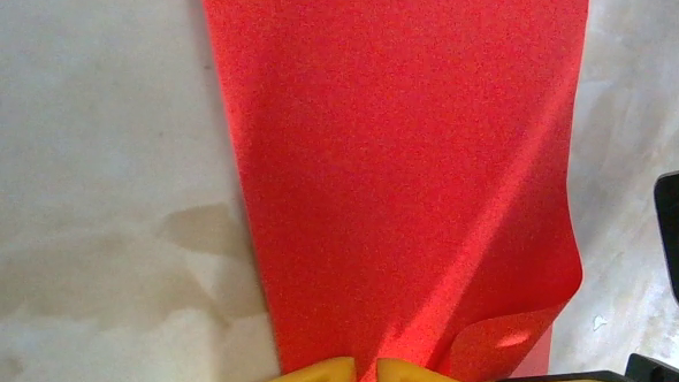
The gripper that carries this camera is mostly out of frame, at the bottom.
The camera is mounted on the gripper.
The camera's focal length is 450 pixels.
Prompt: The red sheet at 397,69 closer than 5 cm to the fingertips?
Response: no

